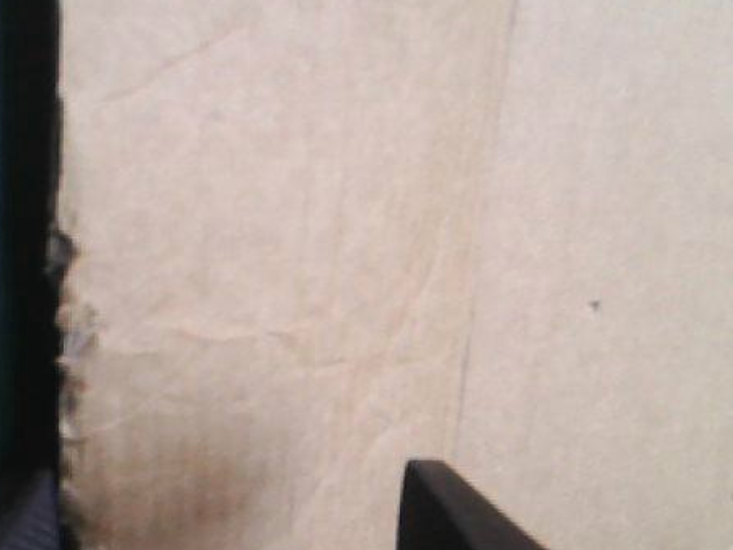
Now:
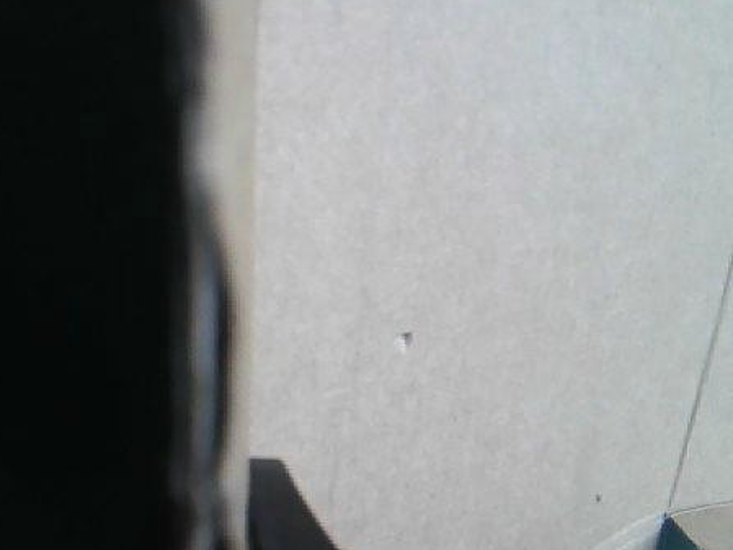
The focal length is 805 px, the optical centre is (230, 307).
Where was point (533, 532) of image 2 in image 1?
[680, 517]
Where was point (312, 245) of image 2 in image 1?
[534, 211]
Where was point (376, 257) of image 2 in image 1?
[578, 228]
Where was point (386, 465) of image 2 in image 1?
[570, 423]
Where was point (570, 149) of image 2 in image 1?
[726, 157]
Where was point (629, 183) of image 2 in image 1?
out of view
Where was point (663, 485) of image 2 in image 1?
out of view
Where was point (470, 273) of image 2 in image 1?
[647, 255]
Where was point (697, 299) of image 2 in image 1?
out of view
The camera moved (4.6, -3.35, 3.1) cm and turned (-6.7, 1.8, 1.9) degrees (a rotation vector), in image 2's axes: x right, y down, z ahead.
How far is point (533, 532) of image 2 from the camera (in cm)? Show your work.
In image 1: (680, 517)
Lens distortion: small
With the camera's turn undone = (680, 517) rotated by (6.7, -1.8, -1.9) degrees = (643, 402)
Parallax in y = 402 − 532 = -130 px
Pixels from centre = 402 − 307 = 95 px
Depth = (focal length × move down − pixels from centre × move ahead) / parallax = (805 × (-3.35) − 95 × 3.1) / (-130) = (-2696.75 − 294.5) / (-130) = -2991.25 / (-130) = 23.0 cm
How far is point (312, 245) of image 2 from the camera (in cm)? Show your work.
In image 1: (534, 211)
Lens distortion: small
With the camera's turn undone = (534, 211) rotated by (6.7, -1.8, -1.9) degrees = (507, 106)
Parallax in x = 507 − 312 = 195 px
Pixels from centre = 507 − 230 = 277 px
Depth = (focal length × move right − pixels from centre × move ahead) / parallax = (805 × 4.6 − 277 × 3.1) / 195 = (3703 − 858.7) / 195 = 2844.3 / 195 = 14.6 cm
